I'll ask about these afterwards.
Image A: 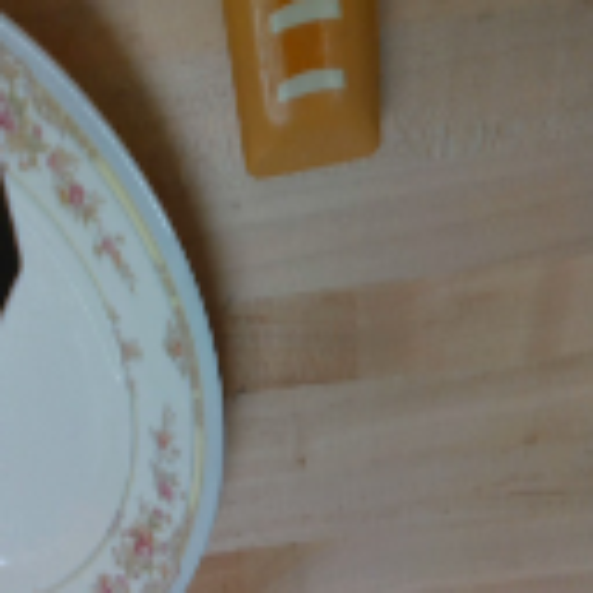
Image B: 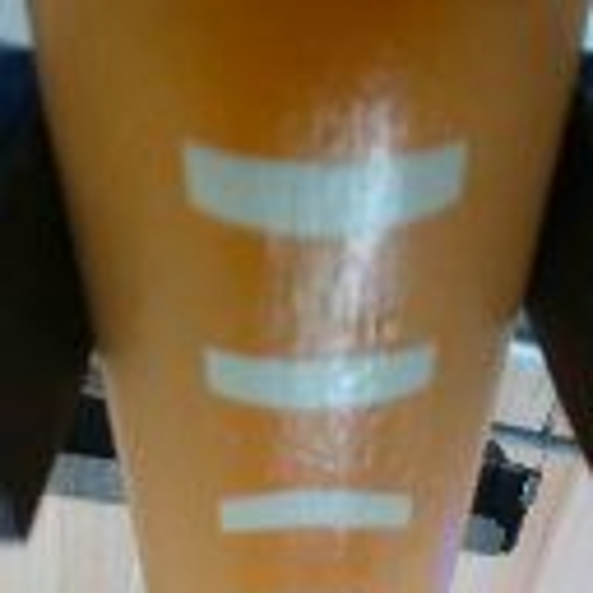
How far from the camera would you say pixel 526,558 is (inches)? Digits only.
12.1
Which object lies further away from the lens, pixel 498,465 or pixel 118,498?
pixel 498,465
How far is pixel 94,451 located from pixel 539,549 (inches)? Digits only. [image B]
9.1
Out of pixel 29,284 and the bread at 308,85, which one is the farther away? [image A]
pixel 29,284
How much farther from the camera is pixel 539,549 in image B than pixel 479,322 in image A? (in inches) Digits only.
2.8
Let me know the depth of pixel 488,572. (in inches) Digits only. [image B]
12.1
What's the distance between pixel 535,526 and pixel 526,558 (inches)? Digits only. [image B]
0.7
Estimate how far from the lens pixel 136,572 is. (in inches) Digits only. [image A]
10.7
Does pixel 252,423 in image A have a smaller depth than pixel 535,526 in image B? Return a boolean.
true
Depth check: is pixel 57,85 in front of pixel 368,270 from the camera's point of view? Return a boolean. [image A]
true
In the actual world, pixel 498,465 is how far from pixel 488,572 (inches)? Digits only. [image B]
3.4
